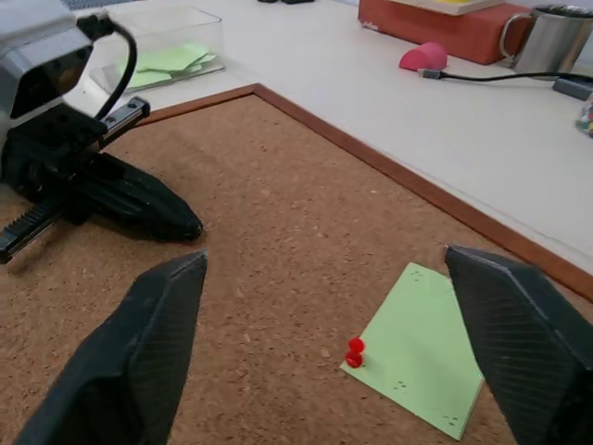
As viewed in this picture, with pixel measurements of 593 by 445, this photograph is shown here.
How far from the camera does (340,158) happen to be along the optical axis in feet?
0.92

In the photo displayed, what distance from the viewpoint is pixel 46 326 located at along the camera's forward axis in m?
0.17

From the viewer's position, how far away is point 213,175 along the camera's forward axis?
0.26 m

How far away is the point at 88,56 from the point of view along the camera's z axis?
18.9 cm

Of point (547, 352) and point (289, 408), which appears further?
point (289, 408)

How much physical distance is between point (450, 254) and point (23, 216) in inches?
8.33

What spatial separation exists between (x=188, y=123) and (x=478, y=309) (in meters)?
0.29

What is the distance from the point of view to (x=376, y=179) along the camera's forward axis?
26.1cm

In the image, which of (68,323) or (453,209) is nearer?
(68,323)

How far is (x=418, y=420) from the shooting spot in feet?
0.46

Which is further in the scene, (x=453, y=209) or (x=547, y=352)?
(x=453, y=209)

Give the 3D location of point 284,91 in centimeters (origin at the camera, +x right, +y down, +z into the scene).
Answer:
(-0.9, -14.5, 40.2)

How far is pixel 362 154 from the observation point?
0.28 metres

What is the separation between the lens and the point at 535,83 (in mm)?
438

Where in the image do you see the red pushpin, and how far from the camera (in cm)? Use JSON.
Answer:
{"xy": [353, 352], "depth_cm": 15.6}

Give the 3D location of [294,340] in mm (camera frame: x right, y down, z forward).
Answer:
(1, 53, 165)

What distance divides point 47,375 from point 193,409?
65mm

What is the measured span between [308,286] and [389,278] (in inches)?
1.72
